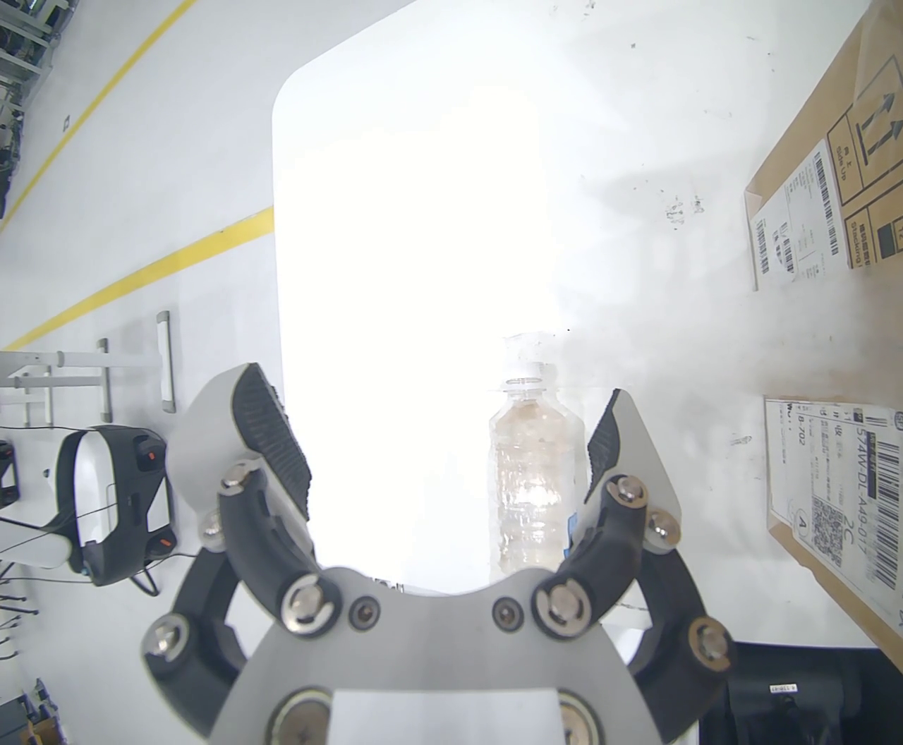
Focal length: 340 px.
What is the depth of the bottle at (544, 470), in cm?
27.9
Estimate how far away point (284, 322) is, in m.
0.395
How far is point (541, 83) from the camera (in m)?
0.268
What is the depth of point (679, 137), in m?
0.230
